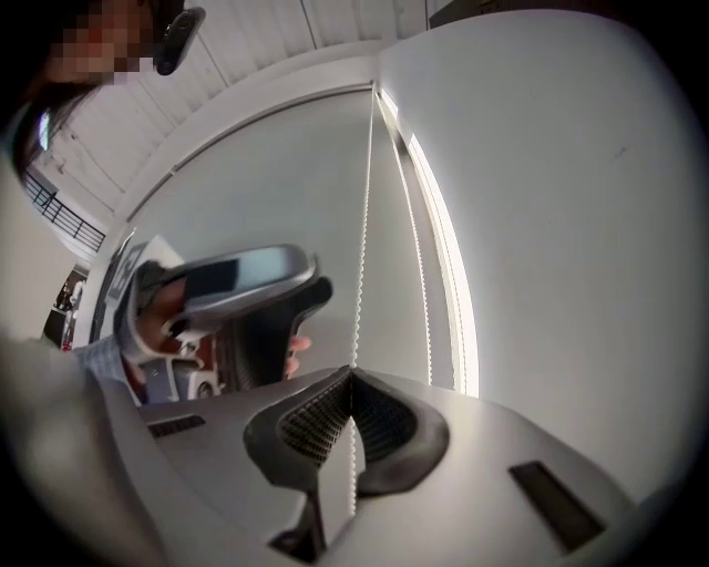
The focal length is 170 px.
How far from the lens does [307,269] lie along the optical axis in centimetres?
9.1

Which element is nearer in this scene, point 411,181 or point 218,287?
point 218,287

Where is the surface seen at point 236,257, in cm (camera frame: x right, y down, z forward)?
(-6.0, -1.4, 7.4)

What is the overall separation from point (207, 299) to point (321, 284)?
0.256 feet

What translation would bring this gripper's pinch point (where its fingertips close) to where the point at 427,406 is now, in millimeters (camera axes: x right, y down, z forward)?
(37, -1, -48)

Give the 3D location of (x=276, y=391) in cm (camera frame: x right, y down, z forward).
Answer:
(-3.8, 5.2, 6.8)

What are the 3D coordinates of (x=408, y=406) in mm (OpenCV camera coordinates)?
(23, 53, 61)

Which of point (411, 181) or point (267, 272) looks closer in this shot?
point (267, 272)

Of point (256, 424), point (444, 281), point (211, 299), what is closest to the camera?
point (256, 424)

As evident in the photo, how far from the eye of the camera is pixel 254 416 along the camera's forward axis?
4.8 centimetres

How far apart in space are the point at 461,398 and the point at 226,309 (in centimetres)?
12.6

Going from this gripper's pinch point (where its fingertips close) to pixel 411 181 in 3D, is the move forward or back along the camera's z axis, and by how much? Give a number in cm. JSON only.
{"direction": "forward", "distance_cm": 16.6}

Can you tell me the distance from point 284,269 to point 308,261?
1.5 cm

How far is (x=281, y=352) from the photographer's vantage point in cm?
11.4

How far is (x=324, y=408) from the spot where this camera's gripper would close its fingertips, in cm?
3.5

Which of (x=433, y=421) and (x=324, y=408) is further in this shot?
(x=324, y=408)

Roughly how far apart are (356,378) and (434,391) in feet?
0.149

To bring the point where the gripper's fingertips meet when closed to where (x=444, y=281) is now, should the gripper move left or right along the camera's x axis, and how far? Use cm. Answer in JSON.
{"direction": "right", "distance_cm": 12.6}

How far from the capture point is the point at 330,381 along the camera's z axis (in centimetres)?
8.5

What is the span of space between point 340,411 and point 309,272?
0.086 m

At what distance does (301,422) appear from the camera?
0.199ft

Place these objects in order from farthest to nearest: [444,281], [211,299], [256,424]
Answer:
[444,281] > [211,299] > [256,424]

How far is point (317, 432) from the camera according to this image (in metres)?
0.069

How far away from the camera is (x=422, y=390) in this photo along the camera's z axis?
0.234 feet

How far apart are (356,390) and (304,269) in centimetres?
7.9

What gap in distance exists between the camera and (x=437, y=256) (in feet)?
0.746

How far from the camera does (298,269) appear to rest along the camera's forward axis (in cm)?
8.8
